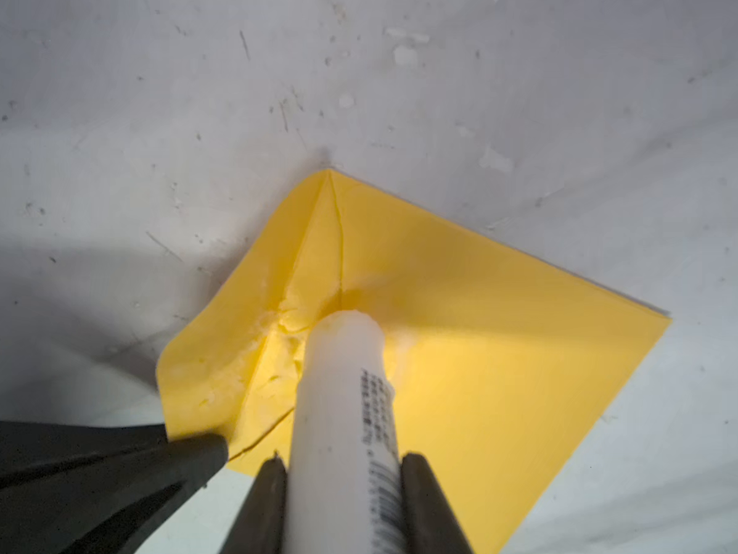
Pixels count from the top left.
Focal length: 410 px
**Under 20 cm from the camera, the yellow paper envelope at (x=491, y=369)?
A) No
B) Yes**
B

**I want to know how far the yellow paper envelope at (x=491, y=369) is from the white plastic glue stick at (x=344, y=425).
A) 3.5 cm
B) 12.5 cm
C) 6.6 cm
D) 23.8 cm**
C

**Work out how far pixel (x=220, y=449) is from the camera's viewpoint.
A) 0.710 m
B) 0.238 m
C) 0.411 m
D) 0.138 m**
D

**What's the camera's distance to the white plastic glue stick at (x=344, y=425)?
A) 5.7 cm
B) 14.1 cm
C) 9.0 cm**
C

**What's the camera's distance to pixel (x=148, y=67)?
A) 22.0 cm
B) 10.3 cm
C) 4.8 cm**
B

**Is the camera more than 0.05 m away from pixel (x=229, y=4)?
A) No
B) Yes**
B

